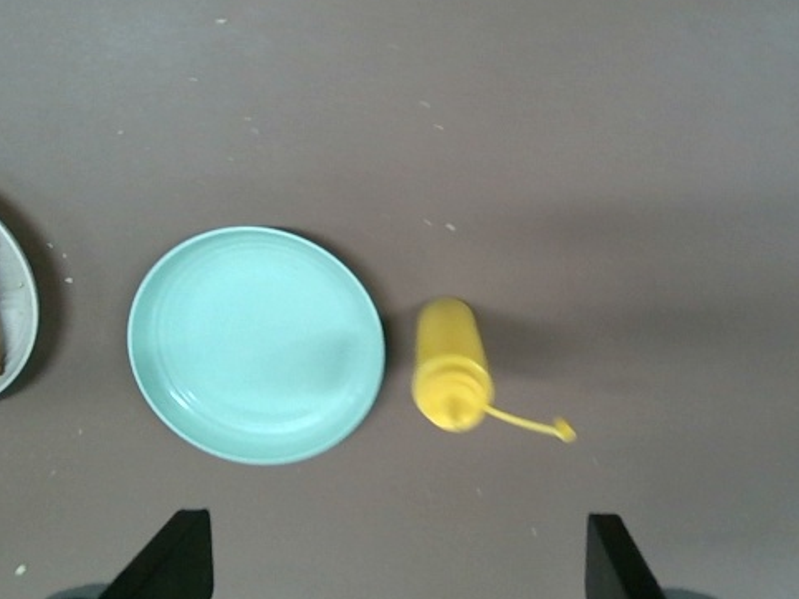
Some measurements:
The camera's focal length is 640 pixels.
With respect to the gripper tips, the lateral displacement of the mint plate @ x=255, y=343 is 6 inches left.
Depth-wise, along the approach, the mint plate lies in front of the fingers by 14 inches.
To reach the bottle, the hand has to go right.
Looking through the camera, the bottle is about 15 inches away.
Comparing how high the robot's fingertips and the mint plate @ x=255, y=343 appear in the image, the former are lower.
